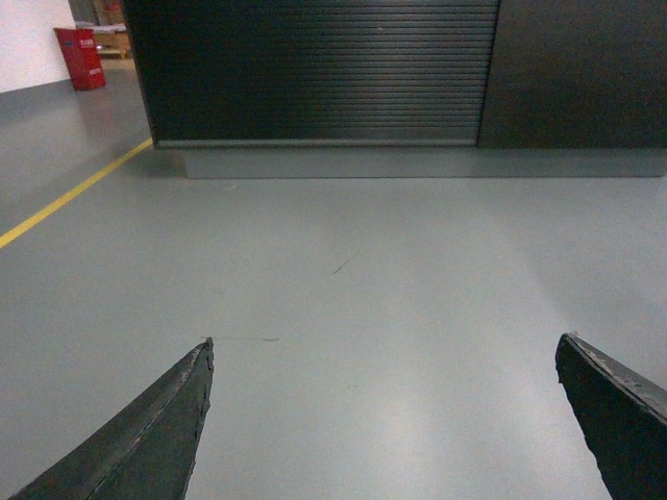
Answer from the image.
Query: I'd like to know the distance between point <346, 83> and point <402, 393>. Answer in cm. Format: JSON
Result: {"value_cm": 124.1}
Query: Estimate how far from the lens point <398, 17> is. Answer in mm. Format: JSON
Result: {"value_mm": 1470}
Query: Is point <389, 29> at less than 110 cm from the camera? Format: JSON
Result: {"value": false}
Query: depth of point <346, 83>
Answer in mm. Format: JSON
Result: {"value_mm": 1625}
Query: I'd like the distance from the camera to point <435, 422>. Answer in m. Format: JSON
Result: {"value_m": 0.773}
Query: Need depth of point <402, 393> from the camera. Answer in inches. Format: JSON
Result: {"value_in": 32.8}
